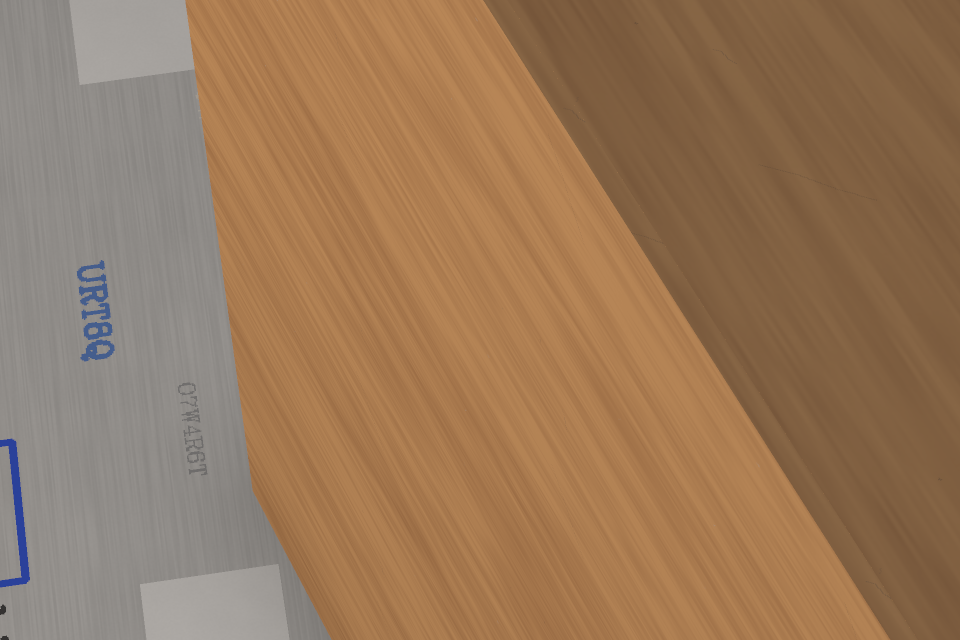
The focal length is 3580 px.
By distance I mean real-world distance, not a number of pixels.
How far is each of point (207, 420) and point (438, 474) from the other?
285 mm

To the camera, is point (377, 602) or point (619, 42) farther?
point (377, 602)

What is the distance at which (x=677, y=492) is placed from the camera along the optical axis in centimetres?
66.8

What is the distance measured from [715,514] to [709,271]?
0.050 m

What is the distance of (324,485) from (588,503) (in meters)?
0.274

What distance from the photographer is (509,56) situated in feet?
2.171

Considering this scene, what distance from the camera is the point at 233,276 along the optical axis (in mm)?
1006

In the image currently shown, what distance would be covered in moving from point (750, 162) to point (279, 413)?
1.306ft

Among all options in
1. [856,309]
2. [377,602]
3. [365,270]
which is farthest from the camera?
[377,602]

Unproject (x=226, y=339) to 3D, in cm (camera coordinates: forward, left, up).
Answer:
(114.8, 8.1, -0.6)

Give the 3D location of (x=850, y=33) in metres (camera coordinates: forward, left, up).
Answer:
(0.657, -0.068, 0.053)

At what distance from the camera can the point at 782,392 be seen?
24.09 inches

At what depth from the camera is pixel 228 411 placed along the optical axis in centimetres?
113.2

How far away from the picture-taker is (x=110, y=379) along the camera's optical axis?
1.140 metres

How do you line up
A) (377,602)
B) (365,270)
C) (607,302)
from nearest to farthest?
(607,302) < (365,270) < (377,602)

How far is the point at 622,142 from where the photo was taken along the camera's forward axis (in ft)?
2.113

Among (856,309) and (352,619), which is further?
(352,619)

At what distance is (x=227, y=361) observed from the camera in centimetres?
114.3

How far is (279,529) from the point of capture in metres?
1.095

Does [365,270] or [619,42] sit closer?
[619,42]

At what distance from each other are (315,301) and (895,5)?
0.284 meters

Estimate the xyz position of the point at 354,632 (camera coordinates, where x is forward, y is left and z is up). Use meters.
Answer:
(1.042, 0.037, -0.091)

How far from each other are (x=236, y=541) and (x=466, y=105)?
16.60 inches
